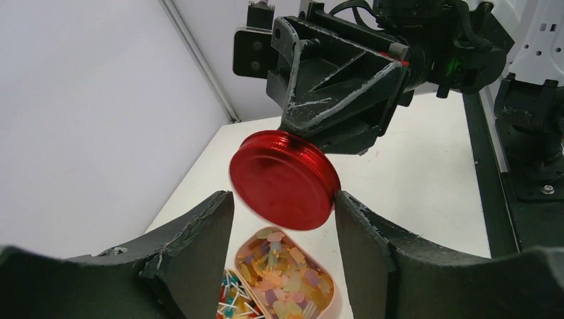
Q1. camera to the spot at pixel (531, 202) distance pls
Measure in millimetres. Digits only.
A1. 414

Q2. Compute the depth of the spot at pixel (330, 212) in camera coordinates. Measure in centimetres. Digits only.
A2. 15.0

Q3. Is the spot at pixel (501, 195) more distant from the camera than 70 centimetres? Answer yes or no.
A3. no

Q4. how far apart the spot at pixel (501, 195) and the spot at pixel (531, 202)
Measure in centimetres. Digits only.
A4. 3.6

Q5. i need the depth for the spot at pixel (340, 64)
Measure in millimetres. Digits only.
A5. 190

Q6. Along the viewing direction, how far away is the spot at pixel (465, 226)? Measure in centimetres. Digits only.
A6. 42.4

